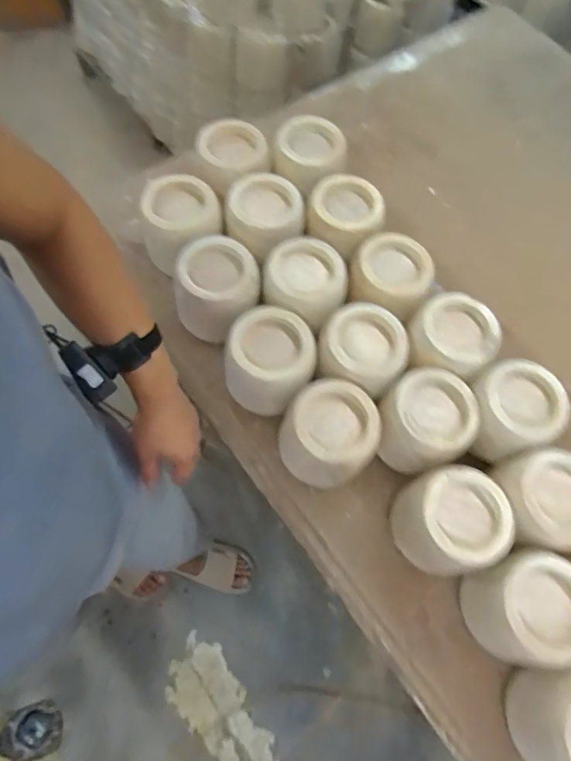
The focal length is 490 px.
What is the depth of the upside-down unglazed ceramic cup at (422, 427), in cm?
73.7
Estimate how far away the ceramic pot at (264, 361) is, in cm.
75.4
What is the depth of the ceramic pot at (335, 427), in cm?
71.9
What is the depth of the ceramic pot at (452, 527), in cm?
67.7
